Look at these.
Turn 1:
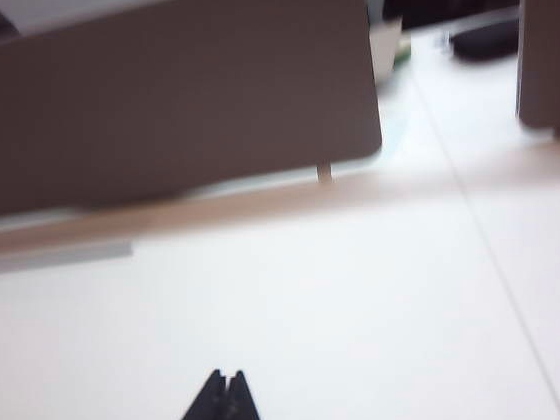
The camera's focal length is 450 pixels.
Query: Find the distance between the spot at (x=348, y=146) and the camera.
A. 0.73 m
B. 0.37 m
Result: A
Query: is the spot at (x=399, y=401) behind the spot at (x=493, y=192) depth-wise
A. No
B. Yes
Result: A
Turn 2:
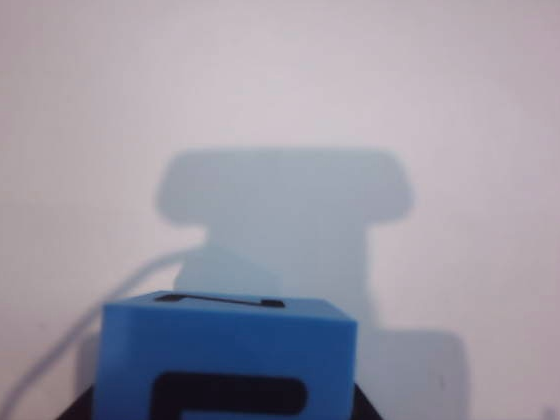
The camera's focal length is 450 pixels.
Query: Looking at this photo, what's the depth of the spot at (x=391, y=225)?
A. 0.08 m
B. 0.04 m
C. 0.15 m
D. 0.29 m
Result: C
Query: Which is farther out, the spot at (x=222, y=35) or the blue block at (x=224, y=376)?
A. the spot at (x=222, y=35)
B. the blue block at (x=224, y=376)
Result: A
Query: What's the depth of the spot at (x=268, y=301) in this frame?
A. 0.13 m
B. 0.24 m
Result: A
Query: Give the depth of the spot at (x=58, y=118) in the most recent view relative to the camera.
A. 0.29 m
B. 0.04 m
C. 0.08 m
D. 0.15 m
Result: D
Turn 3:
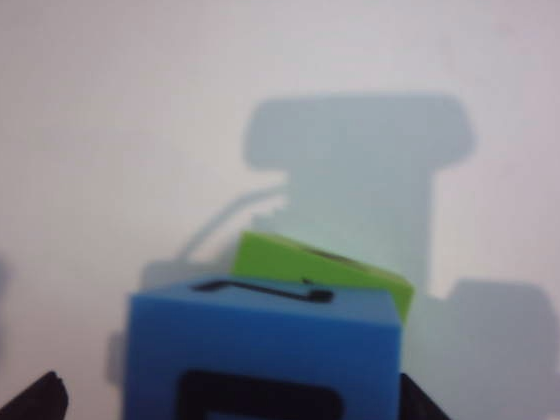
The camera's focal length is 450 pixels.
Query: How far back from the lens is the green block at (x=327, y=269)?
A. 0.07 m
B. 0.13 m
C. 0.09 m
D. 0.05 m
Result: B
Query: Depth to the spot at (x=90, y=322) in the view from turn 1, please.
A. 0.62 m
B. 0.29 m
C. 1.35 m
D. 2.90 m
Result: A
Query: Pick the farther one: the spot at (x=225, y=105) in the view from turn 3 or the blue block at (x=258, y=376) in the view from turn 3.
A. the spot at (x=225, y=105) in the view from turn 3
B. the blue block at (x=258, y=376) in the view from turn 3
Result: A
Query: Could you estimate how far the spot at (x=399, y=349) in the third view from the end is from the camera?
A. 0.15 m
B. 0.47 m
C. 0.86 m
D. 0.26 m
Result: B
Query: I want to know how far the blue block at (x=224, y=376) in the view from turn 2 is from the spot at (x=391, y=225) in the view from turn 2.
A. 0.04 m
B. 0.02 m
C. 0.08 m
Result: C
